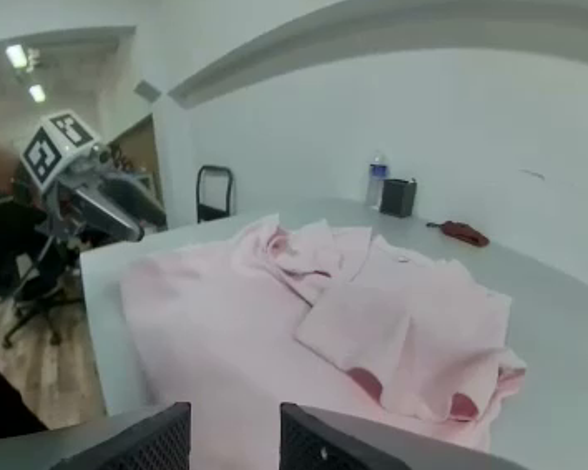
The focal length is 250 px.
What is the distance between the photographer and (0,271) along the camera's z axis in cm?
68.7

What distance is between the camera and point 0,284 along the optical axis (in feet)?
2.280

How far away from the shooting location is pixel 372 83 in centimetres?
91.8

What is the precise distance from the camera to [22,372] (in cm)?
69.6

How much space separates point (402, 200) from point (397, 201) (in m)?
0.019

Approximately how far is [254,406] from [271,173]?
52.73 inches

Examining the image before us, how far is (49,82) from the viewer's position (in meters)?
3.198

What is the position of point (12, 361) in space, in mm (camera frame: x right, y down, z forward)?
(-1576, 659, 731)

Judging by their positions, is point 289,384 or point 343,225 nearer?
point 289,384

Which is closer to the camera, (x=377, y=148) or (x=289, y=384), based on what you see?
(x=289, y=384)

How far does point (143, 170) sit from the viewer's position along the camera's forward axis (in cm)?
324.3

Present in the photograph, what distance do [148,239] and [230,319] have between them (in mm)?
425

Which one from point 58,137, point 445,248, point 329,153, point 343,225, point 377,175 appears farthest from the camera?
point 329,153

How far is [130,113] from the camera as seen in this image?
2840 millimetres

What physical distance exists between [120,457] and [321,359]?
0.228 metres

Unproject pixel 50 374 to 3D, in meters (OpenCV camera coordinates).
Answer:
(-1.218, 0.677, 0.756)

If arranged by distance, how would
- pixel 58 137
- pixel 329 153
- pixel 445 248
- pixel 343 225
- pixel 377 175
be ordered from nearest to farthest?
pixel 58 137 < pixel 445 248 < pixel 343 225 < pixel 377 175 < pixel 329 153

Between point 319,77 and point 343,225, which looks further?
point 319,77

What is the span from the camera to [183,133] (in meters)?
2.032

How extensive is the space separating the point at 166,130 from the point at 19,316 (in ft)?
6.335

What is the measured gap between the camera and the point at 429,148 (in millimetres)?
843

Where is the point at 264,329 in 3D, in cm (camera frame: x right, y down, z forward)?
(-3.1, 11.1, 28.1)

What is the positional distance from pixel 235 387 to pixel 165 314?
0.498 ft
